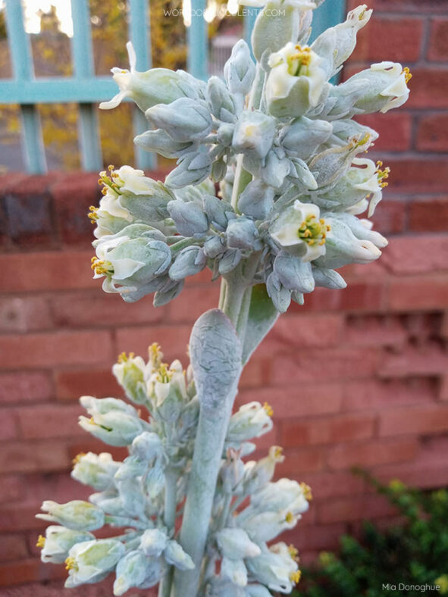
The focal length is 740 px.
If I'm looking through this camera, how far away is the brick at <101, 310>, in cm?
132.1 cm
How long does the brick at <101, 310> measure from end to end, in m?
0.200 m
